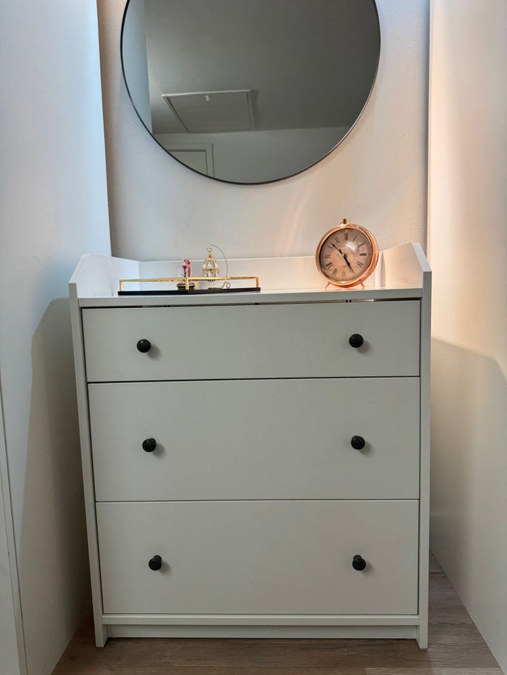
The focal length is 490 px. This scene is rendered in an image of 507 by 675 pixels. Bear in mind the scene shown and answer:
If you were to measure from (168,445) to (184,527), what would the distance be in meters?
0.20

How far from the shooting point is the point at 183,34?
4.69ft

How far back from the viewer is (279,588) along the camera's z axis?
1.12 meters

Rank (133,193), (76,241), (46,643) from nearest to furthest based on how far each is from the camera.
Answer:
1. (46,643)
2. (76,241)
3. (133,193)

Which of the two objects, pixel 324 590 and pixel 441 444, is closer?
pixel 324 590

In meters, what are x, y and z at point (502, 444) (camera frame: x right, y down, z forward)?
(0.53, 0.23, 1.05)

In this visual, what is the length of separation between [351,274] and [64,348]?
0.76 meters

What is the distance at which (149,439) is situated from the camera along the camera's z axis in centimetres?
109

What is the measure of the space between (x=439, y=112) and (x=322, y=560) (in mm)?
1212

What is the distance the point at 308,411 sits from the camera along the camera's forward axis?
1.08 m

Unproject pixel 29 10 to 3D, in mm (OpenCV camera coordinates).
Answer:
(-483, -706, 1058)

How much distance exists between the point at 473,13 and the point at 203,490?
1.26m

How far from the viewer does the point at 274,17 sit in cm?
141

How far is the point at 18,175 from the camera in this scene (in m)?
1.02

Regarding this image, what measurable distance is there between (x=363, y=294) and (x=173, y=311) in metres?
0.41

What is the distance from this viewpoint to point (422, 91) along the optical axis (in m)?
1.44

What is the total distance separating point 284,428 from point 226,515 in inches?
9.6

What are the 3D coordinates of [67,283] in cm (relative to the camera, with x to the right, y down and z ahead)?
(-47, -14, 123)

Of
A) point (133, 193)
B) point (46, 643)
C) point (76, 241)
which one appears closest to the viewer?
point (46, 643)

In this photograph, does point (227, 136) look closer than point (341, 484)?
No

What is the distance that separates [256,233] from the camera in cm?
151

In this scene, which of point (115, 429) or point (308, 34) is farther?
point (308, 34)

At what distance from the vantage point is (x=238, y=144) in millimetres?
1480
